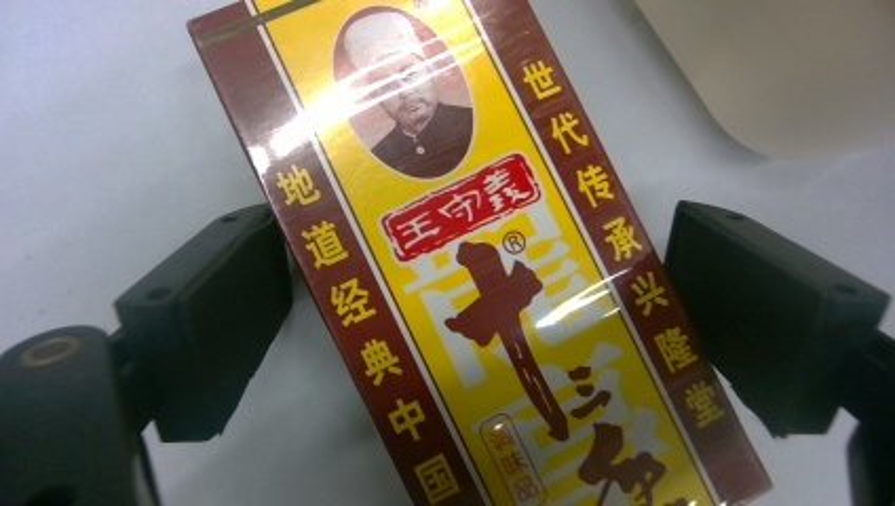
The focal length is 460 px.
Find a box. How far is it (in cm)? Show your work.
Location: (535, 380)
Edge pixels: (329, 329), (619, 186)
Size in pixels = √((619 - 329)² + (329 - 186)²) = 323 px
True size ≈ 5.7 cm
Depth = focal length · true size / size in pixels = 460 · 5.7 / 323 = 8.1 cm
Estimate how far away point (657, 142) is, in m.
0.11
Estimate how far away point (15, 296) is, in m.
0.09
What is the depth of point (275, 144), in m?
0.08
